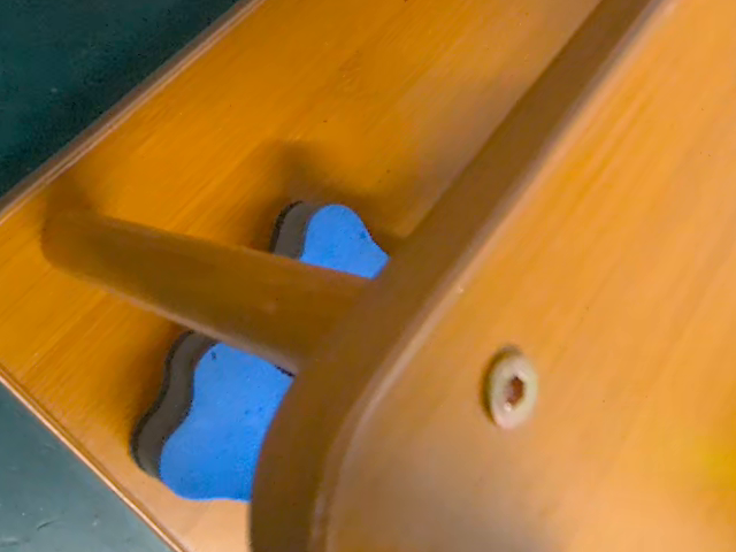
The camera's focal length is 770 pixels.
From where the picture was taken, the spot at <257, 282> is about 11.5 centimeters away.
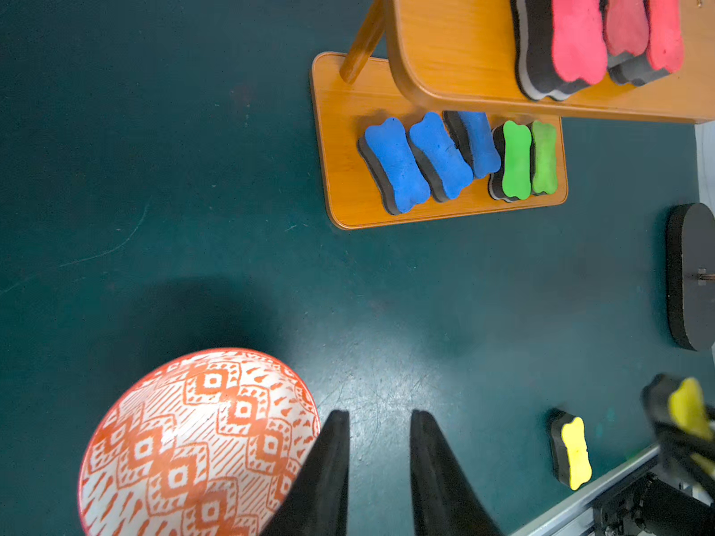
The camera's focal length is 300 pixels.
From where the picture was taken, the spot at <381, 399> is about 26.6 centimeters away.
